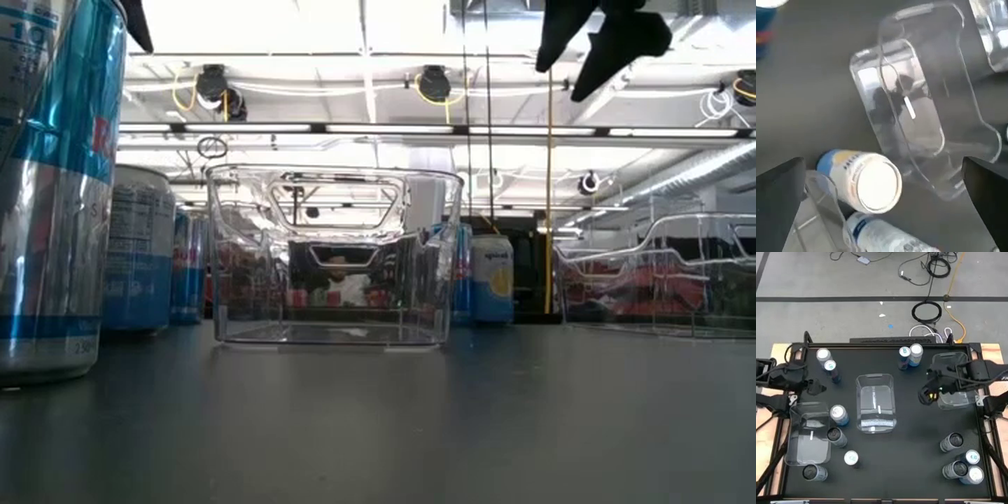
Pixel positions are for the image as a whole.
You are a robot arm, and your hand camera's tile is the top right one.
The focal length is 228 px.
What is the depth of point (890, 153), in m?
0.39
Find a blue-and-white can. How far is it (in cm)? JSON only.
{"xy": [871, 183], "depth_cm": 23.1}
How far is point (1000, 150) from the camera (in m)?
0.36
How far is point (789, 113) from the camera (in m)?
0.31
